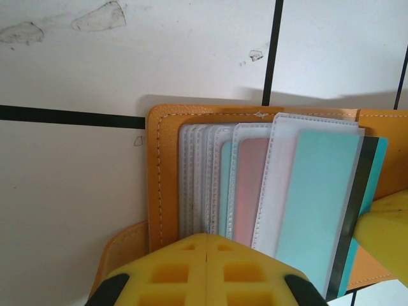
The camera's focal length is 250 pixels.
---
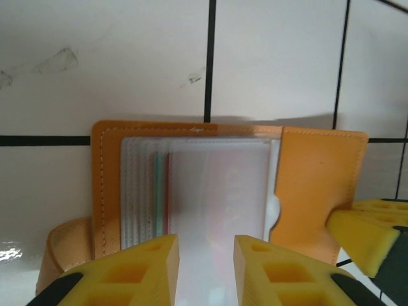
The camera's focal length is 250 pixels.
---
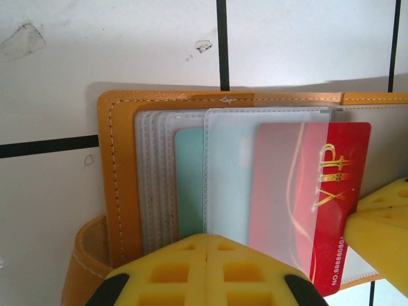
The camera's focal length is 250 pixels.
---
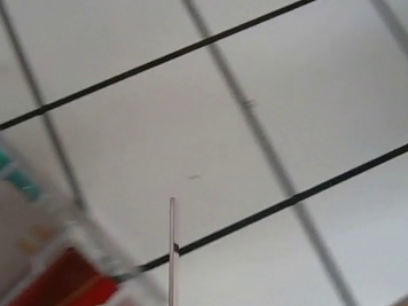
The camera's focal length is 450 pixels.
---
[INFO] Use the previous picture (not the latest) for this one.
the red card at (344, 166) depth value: 10.5 centimetres
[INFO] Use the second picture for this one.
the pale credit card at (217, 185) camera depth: 11.3 centimetres
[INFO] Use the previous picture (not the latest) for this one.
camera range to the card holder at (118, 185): 8.2 centimetres
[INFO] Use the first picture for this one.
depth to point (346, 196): 11.3 centimetres
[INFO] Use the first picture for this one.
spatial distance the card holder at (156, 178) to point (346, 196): 8.6 centimetres
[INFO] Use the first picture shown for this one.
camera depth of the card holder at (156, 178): 8.5 centimetres
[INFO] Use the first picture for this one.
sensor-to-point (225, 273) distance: 7.1 centimetres
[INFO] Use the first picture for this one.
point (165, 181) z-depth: 8.5 centimetres
